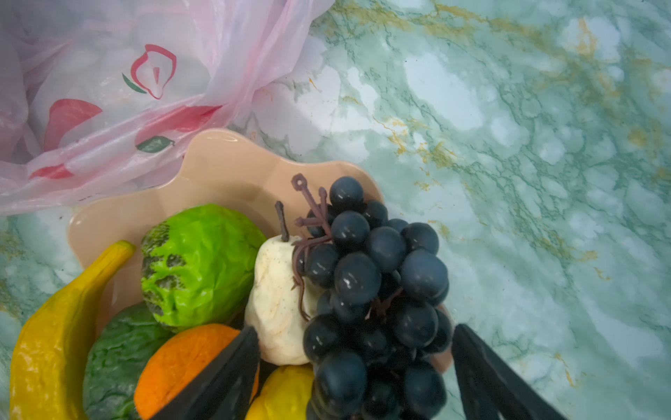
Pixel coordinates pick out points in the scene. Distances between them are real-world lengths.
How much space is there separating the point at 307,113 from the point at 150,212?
0.139 meters

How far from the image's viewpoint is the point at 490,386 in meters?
0.075

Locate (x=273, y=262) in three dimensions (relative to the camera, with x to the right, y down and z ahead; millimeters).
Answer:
(-41, 29, 127)

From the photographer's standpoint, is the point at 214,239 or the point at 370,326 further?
the point at 214,239

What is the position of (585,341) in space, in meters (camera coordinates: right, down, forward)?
(0.188, 0.101, 0.186)

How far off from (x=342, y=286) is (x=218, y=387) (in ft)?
0.158

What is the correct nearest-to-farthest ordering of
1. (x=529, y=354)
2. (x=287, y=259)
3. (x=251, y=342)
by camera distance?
(x=251, y=342) < (x=287, y=259) < (x=529, y=354)

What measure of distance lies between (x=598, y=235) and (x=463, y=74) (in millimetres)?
168

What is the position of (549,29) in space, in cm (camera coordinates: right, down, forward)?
(18.0, -14.8, 21.0)

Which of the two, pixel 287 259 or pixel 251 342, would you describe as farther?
pixel 287 259

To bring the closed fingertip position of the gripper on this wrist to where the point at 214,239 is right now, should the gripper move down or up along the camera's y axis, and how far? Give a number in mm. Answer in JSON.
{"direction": "up", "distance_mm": 33}

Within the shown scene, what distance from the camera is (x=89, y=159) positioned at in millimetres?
137

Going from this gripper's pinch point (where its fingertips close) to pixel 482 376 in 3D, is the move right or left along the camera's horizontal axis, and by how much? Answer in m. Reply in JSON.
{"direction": "right", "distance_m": 0.045}

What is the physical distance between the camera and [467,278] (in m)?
0.194

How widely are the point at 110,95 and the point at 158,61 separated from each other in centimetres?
5.4

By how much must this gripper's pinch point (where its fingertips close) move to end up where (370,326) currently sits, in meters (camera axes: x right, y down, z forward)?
(0.009, -0.003, 0.003)

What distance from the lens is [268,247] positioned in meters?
0.131

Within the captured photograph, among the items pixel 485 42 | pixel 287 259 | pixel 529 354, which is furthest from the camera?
pixel 485 42

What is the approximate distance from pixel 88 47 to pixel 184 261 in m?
0.260

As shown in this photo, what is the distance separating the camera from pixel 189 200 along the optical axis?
6.52 inches

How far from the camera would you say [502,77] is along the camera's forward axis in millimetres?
207

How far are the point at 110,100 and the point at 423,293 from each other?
31.2 cm

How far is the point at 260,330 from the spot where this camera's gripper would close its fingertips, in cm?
5.9

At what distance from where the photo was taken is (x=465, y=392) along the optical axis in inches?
3.54

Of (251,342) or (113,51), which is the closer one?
(251,342)

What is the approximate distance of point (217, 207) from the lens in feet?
0.477

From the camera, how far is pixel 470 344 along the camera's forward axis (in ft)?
0.285
